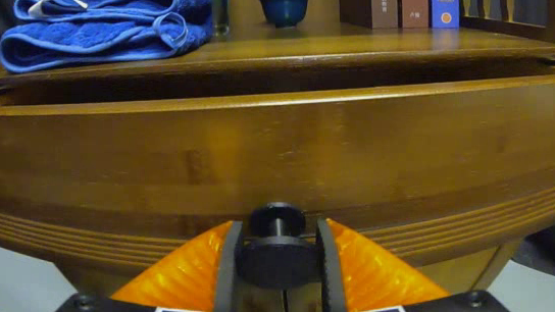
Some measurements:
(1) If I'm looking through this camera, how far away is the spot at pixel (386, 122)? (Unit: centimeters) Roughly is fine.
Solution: 14
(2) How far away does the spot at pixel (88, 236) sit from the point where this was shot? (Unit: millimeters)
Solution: 166
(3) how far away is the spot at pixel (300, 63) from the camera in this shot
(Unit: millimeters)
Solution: 195
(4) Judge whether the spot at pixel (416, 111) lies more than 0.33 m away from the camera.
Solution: No.
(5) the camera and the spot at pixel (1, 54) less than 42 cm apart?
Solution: Yes.
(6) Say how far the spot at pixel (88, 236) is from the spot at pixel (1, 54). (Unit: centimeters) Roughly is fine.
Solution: 18
